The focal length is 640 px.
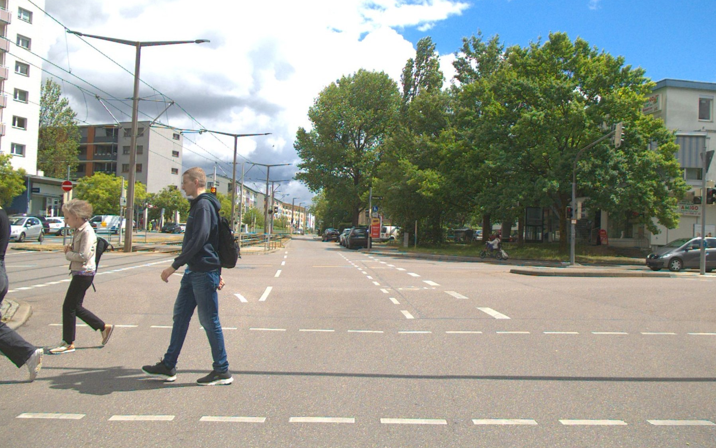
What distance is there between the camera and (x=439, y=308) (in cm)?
1168

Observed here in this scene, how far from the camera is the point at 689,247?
29.1 m

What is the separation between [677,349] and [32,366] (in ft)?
23.6

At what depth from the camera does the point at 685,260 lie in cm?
2890

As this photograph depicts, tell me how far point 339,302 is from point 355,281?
5025 mm

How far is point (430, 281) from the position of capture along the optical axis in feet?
57.1

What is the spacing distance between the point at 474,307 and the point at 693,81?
3543 cm

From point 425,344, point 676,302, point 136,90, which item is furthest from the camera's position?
point 136,90

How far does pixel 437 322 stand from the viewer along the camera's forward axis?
388 inches

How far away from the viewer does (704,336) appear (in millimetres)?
8829

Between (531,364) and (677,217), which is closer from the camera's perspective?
(531,364)

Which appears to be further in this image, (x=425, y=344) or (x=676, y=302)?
(x=676, y=302)

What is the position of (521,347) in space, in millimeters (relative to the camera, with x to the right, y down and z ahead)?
(2043, 1472, 8032)

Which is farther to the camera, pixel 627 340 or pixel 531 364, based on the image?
pixel 627 340

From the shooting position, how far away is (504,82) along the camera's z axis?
3536 centimetres

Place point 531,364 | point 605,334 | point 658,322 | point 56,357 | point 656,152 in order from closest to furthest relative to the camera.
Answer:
point 56,357, point 531,364, point 605,334, point 658,322, point 656,152

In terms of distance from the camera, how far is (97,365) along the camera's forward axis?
6.69m

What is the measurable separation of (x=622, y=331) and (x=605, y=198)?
2573cm

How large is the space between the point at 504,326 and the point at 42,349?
250 inches

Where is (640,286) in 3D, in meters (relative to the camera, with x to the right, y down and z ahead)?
(7.13, 1.51, 16.19)

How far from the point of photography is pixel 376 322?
9836 millimetres

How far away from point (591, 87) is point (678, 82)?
8916 mm

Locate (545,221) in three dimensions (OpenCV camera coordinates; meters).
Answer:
(18.89, -0.30, 64.49)
